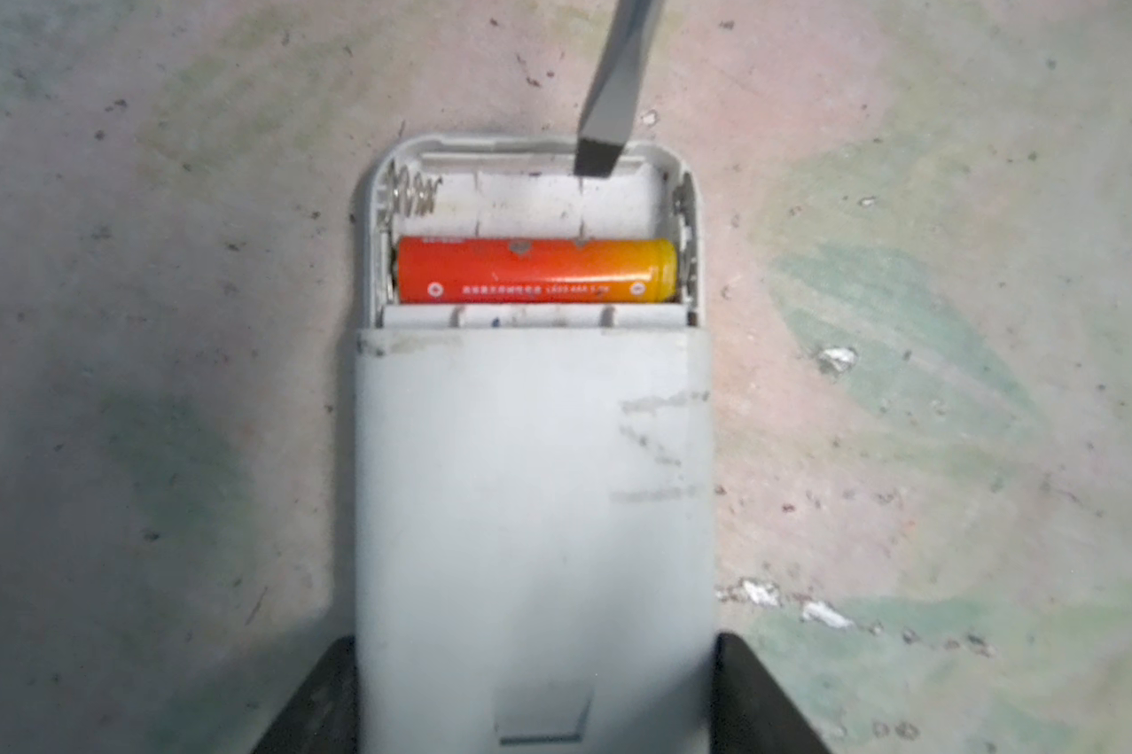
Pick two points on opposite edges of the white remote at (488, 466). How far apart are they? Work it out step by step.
Physical span ~ 5.3 cm
Edges: (355, 467), (713, 466)
Apparent span = sqrt((713 - 355)**2 + (467 - 466)**2) = 358 px
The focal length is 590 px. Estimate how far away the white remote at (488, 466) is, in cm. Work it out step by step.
Distance from the camera = focal length * physical span / apparent span = 590 * 5.3 / 358 = 8.7 cm
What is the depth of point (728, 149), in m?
0.11
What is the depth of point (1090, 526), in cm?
10.4
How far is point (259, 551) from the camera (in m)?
0.10
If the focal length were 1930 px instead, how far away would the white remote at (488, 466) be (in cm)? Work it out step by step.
Distance from the camera = focal length * physical span / apparent span = 1930 * 5.3 / 358 = 28.6 cm
